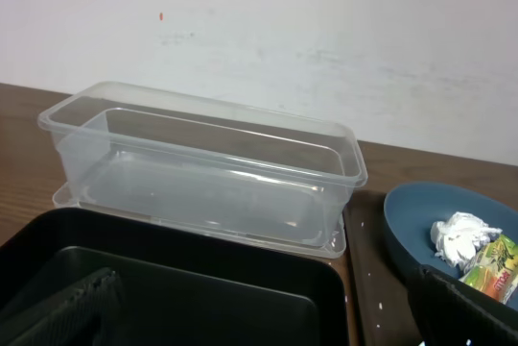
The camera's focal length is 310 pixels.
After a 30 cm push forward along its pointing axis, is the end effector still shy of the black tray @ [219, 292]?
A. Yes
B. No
B.
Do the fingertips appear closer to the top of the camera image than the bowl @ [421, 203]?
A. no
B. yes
A.
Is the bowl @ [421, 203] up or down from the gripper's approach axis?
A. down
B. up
A.
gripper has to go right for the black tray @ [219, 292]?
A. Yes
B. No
B.
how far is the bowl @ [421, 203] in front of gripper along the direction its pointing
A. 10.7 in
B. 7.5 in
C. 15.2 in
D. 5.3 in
A.
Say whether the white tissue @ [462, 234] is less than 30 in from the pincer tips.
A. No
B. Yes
B.
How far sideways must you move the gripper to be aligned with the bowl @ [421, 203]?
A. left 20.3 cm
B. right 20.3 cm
B.
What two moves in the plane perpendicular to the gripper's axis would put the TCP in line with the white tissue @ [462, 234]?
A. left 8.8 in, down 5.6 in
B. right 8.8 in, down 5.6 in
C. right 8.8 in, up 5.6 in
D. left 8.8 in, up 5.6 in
B.
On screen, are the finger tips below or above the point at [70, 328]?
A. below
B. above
B.
